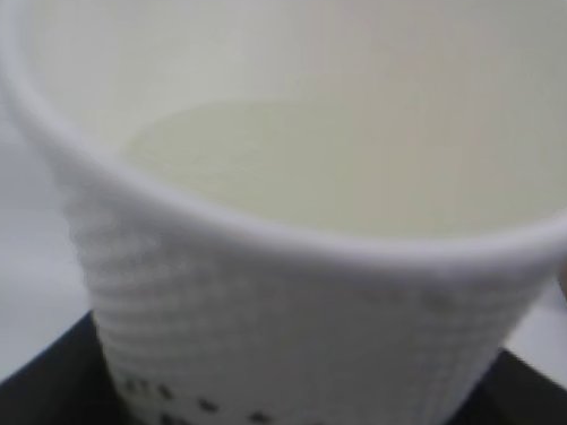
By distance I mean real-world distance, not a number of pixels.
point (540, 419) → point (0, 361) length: 17.0 centimetres.
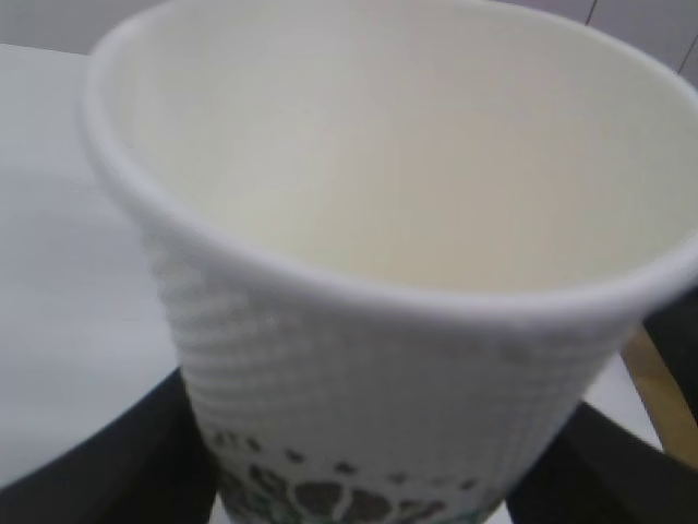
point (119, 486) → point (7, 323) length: 19.4 centimetres.
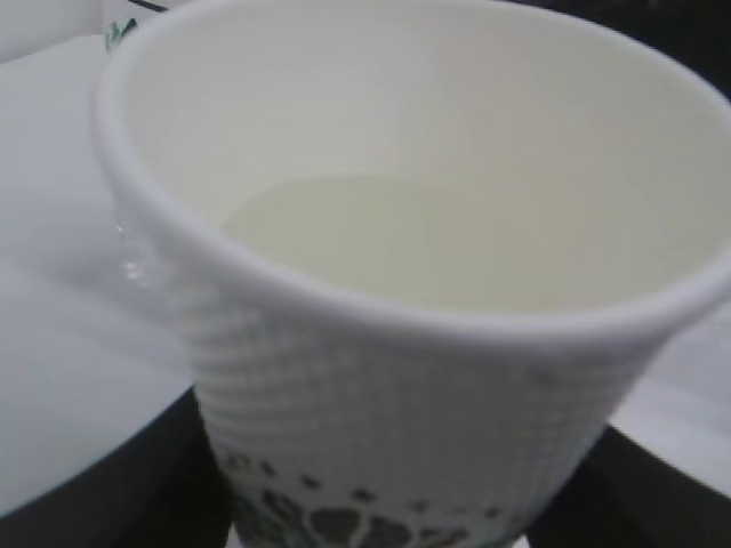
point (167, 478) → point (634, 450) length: 6.2 centimetres.
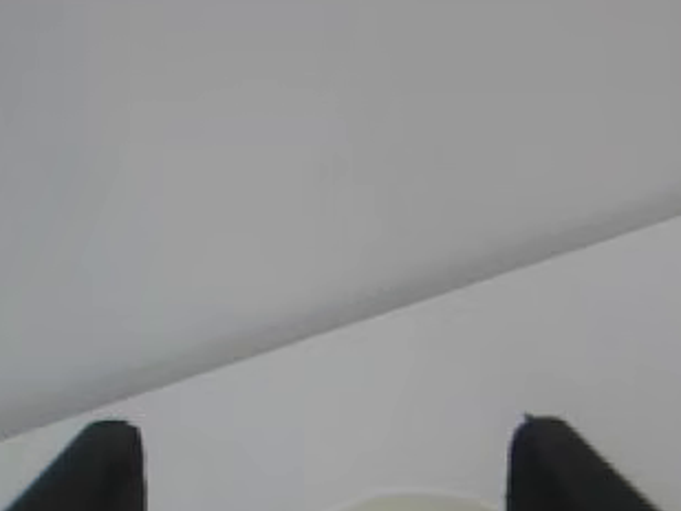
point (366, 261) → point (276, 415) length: 9.7 centimetres.
